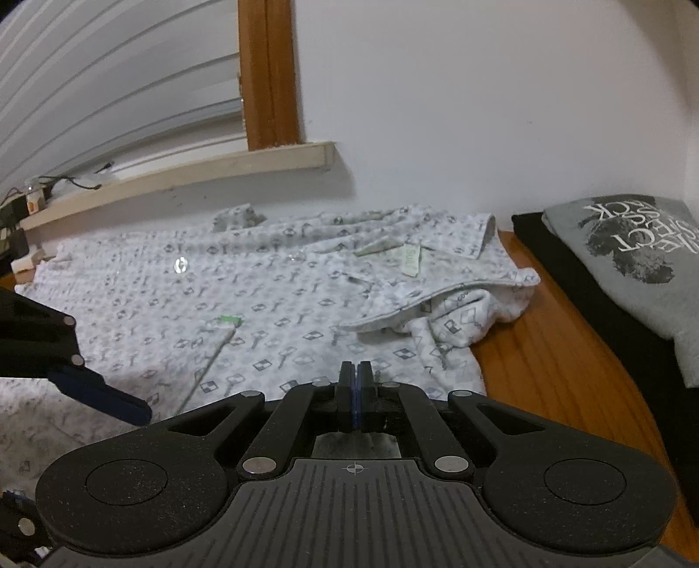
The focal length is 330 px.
range to the grey printed garment near column 629, row 254: 22.6 cm
the shirt near column 262, row 297 distance from viewpoint: 24.9 cm
d(the surface at column 211, row 68, the grey printed garment near column 629, row 254): 60.5 cm
the surface at column 389, row 528 to the shirt near column 262, row 297 straight line: 22.6 cm
